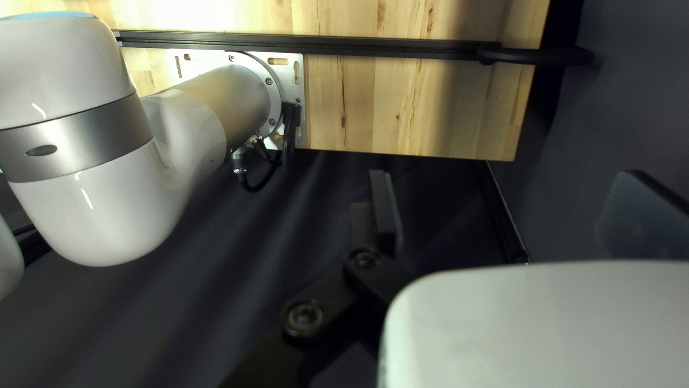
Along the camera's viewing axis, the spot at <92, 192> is 10.2 inches out.
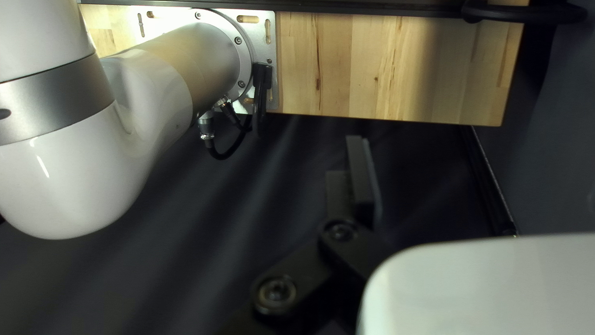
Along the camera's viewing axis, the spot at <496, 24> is 17.5 inches out.
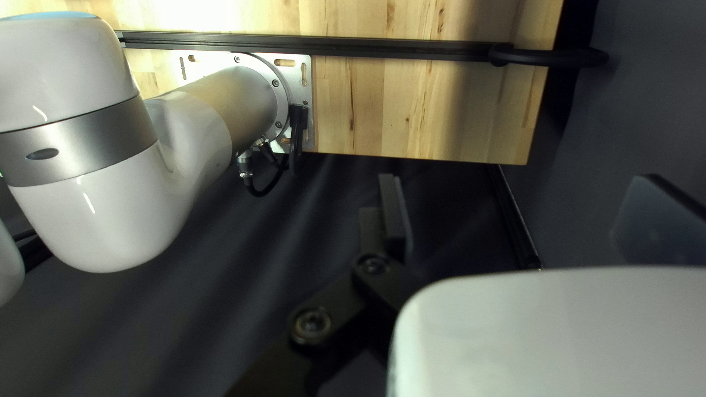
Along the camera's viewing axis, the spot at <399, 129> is 20.4 inches out.
